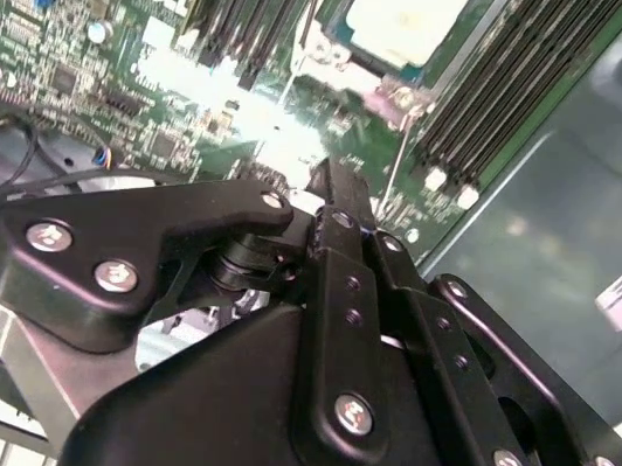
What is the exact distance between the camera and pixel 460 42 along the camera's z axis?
21.4 centimetres

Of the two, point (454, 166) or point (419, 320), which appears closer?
point (419, 320)

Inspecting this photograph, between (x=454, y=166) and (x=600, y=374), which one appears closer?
(x=600, y=374)

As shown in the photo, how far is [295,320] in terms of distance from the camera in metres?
0.09

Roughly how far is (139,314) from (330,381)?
0.03 meters

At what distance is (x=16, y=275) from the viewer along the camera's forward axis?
0.07 meters

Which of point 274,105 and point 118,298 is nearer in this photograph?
point 118,298

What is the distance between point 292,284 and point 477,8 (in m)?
0.17

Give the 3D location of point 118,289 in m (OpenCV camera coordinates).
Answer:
(-0.029, 0.008, 0.070)

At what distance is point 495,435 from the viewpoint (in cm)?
7.6

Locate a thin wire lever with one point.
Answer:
(399, 162)

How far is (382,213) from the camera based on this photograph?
0.27 meters

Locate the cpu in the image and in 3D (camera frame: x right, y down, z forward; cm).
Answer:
(412, 1), at (4.4, -10.2, 19.9)

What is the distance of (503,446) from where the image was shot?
2.92 inches

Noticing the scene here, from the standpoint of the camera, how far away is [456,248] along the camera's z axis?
26.0 cm

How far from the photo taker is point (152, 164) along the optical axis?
10.10 inches

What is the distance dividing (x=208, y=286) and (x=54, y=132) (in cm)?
20.7

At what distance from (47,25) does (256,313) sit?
0.21 meters

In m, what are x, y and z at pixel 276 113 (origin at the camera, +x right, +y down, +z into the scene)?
(-0.018, -0.062, 0.238)
